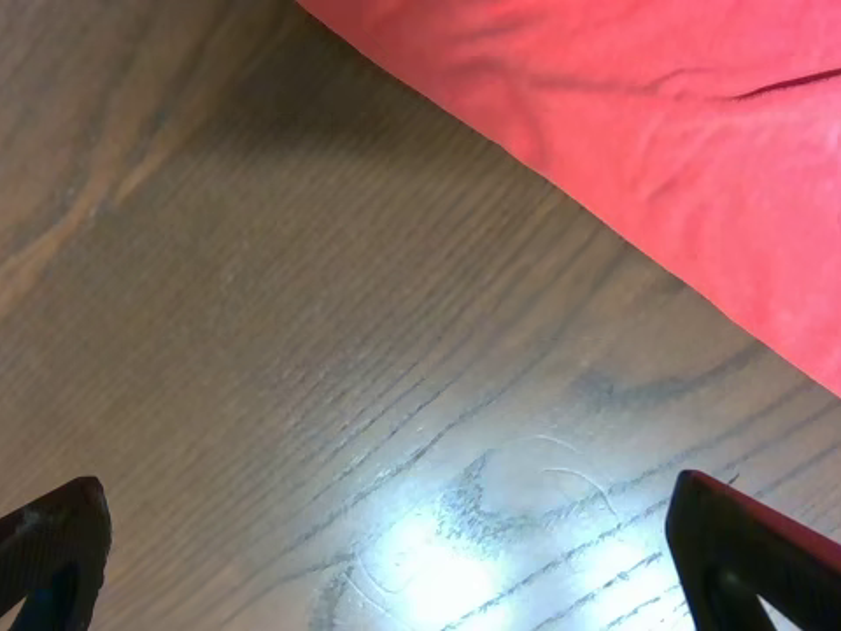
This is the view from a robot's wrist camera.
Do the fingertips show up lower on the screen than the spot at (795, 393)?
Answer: Yes.
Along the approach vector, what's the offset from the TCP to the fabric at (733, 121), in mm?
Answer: 150 mm.
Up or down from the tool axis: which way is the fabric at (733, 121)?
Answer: Up.
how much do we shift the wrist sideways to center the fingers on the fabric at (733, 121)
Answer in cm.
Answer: Right by 13.0 cm.
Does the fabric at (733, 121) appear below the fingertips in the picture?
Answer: No.
